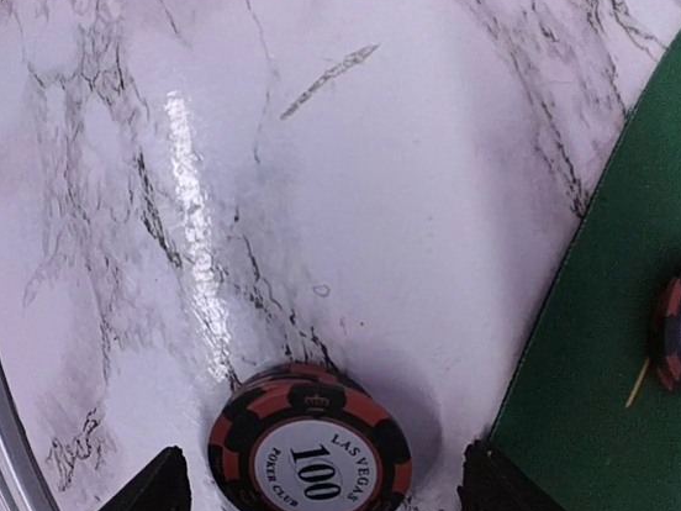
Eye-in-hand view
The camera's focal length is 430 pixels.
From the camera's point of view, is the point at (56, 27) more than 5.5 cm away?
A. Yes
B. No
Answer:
A. Yes
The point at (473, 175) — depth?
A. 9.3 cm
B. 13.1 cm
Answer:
A. 9.3 cm
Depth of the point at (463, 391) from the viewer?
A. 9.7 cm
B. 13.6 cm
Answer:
A. 9.7 cm
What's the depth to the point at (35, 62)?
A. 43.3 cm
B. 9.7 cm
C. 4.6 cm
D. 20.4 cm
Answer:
B. 9.7 cm
